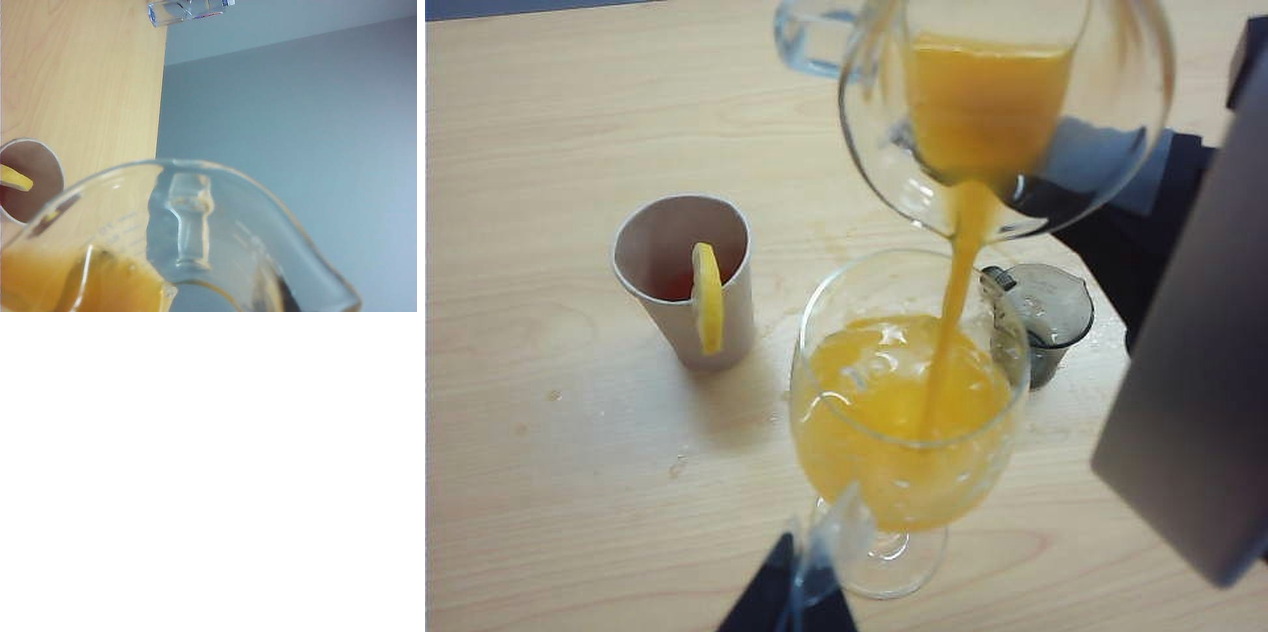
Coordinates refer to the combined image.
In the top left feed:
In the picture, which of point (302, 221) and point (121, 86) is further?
point (302, 221)

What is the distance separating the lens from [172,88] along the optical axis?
2.179 m

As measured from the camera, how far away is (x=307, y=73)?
6.131 feet

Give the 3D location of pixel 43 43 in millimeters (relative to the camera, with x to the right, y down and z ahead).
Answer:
(-229, -152, 404)

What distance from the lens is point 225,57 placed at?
2152mm

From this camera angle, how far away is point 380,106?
5.282 feet

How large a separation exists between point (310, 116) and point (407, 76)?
562 millimetres

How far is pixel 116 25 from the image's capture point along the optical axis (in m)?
0.609

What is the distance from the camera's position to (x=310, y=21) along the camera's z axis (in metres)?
1.904

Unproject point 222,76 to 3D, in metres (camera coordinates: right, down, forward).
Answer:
(0.067, -0.554, 2.080)

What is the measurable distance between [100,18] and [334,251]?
1308mm

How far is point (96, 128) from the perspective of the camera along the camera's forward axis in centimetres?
49.6

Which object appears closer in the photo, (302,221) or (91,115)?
(91,115)

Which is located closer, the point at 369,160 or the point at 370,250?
the point at 370,250

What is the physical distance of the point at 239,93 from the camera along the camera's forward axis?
6.427 ft

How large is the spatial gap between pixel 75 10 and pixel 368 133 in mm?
1504

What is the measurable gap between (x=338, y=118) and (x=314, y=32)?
687mm

